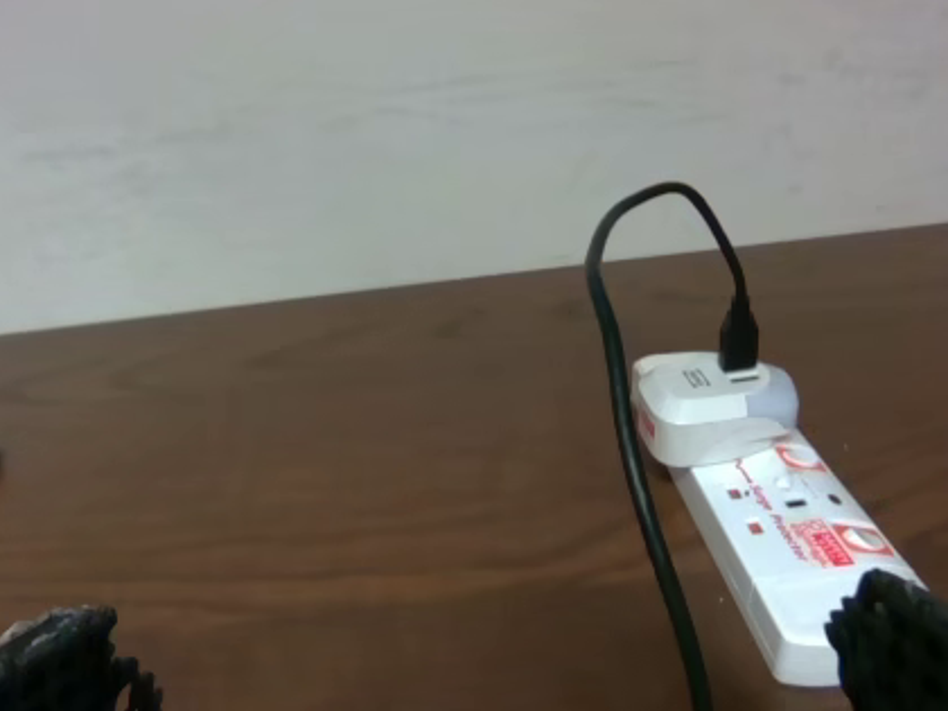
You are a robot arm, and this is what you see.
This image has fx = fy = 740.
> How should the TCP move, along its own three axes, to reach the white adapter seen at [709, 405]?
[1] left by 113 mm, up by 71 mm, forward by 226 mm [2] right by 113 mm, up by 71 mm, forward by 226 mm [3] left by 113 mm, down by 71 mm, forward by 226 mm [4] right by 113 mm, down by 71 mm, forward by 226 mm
4
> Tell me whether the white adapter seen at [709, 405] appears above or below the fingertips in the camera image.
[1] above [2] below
1
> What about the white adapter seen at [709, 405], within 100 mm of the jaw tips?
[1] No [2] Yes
1
